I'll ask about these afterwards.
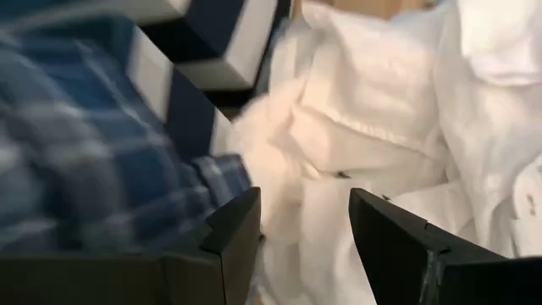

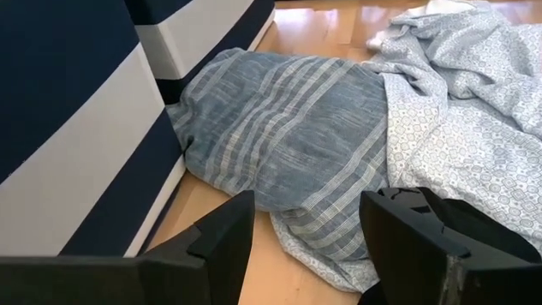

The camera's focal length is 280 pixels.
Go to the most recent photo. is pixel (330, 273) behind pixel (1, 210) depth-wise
Yes.
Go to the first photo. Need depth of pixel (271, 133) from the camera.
Roughly 26.6 cm.
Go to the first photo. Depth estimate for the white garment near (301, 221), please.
Maybe 26.3 cm.
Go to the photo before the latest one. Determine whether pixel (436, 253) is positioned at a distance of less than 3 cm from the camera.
No.
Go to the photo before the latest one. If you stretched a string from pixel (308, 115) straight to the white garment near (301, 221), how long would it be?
Approximately 10.6 cm.
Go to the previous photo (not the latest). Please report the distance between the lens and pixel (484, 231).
About 18.1 cm from the camera.
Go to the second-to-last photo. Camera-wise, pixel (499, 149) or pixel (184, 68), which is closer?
Pixel (499, 149), it seems.
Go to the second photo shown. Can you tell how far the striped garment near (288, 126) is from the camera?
It's 25.4 cm away.
